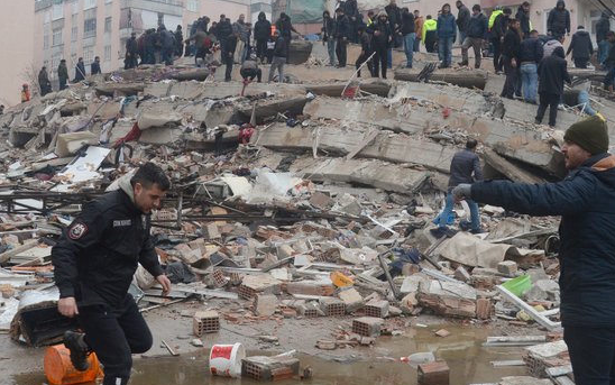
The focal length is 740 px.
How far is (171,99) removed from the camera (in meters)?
21.5

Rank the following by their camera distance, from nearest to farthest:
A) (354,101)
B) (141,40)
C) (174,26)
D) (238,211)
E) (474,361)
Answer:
1. (474,361)
2. (238,211)
3. (354,101)
4. (141,40)
5. (174,26)

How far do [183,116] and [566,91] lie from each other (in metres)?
9.62

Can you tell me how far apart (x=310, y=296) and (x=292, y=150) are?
824cm

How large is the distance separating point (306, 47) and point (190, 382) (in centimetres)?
2016

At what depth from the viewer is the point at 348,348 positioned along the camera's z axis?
6.86m

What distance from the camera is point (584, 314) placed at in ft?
12.0

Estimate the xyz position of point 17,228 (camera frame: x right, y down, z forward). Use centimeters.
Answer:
(-470, 58, 1176)

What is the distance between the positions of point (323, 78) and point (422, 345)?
14575 millimetres

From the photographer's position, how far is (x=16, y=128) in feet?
81.3

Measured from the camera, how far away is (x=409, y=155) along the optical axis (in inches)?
598

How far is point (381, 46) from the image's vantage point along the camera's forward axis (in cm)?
1888

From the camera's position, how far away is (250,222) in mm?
12368

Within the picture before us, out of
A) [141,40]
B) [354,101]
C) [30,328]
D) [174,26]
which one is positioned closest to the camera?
[30,328]

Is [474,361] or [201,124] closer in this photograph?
[474,361]

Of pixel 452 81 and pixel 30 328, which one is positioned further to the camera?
pixel 452 81

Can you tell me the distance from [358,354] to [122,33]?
55.6m

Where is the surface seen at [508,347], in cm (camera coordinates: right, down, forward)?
(192, 148, 712)

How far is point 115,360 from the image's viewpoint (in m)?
4.25

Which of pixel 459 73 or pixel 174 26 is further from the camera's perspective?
pixel 174 26

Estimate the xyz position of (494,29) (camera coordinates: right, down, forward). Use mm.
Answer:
(4516, -3939, 17963)

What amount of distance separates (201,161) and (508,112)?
708 cm

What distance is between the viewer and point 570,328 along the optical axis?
148 inches
